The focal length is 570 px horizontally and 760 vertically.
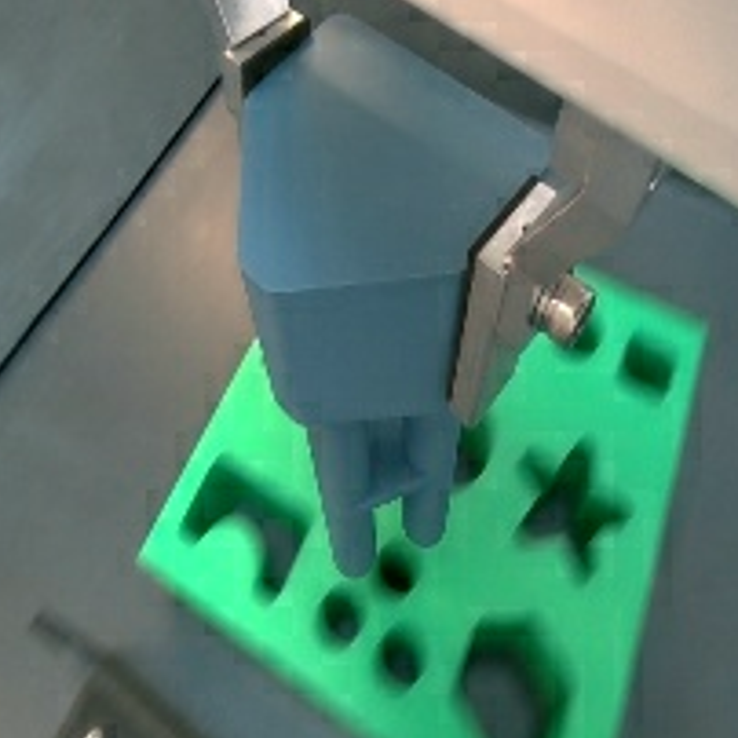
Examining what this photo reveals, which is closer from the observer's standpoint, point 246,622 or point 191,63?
point 246,622

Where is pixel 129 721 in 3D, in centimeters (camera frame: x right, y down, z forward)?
(-12.6, 14.0, 28.7)

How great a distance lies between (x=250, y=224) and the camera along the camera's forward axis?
119 mm

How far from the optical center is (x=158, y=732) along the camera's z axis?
24.4 centimetres

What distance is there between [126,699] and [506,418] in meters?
0.214

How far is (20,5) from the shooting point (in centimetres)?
40.7

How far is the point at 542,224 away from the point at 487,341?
23mm

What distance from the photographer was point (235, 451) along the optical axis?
0.304 meters

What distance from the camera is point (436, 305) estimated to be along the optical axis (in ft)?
0.379

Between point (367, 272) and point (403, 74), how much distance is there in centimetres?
4.6

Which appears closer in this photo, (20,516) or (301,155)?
(301,155)

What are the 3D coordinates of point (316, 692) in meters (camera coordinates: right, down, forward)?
(-0.024, 0.111, 0.254)

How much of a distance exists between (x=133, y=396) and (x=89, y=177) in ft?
0.491

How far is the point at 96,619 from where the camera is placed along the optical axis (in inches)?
12.41

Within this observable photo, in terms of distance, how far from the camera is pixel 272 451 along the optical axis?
30.3 centimetres

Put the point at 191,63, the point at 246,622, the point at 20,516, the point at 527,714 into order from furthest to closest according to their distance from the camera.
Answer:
1. the point at 191,63
2. the point at 20,516
3. the point at 527,714
4. the point at 246,622

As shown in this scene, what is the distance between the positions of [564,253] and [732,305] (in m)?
0.358

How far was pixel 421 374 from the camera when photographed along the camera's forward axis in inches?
5.20

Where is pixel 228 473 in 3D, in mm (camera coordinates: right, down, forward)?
(-78, 43, 311)

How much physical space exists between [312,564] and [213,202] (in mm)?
257

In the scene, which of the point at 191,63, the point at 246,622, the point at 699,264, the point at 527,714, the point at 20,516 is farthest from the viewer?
the point at 191,63

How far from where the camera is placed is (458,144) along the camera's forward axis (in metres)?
0.125

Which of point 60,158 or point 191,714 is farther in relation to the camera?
point 60,158
